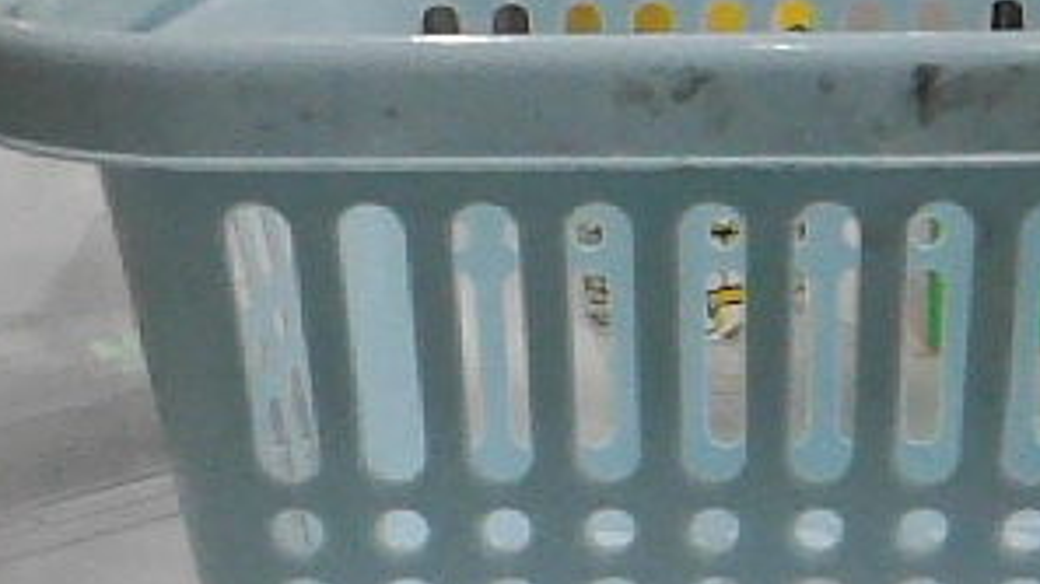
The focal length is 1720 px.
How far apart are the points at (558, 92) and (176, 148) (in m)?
0.06
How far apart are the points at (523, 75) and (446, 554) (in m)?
0.10
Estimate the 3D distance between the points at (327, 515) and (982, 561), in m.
0.12
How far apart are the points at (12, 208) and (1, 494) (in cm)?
33.3
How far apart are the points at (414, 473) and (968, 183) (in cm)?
11.0
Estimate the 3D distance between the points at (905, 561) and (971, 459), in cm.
2.4
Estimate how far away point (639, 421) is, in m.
0.31
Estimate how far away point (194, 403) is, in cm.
30.9
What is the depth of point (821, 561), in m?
0.32
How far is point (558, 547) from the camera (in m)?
0.32
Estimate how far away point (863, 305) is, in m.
0.29
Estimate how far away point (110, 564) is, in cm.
49.6
